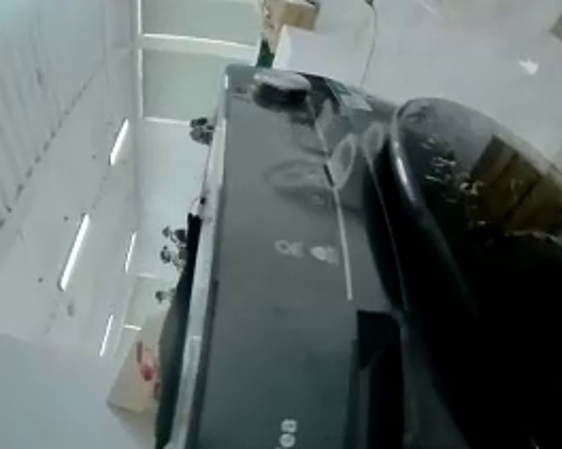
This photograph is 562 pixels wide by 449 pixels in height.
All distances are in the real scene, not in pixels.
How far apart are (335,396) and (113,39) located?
20.470 ft

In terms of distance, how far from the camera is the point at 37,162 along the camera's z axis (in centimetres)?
291.1

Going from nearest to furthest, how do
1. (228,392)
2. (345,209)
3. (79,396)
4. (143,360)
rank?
1. (228,392)
2. (345,209)
3. (143,360)
4. (79,396)

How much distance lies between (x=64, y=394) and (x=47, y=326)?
108.10 inches

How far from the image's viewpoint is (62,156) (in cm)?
348.1

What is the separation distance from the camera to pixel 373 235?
10.21 inches

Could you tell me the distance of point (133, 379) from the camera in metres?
1.27

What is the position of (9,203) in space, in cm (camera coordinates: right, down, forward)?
(-241.7, -38.9, 239.9)

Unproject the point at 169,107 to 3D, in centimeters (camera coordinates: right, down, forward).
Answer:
(-201.4, -239.3, 637.1)

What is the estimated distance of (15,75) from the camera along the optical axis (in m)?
2.34

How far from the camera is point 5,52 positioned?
2114mm

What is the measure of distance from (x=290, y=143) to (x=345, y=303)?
16.6 cm

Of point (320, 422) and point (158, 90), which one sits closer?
point (320, 422)

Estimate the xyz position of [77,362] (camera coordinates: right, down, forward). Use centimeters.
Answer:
(-99.5, 66.0, 129.6)

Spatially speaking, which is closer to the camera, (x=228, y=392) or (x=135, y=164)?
(x=228, y=392)

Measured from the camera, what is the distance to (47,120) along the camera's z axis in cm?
308.1

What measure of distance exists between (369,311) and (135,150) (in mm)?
7158

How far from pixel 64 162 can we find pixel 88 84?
4.374ft

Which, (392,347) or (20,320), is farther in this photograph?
(20,320)

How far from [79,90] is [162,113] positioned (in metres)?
2.56

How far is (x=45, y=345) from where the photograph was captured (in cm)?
128.6

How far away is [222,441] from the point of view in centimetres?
13.5

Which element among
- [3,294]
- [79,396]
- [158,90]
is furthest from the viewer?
[158,90]
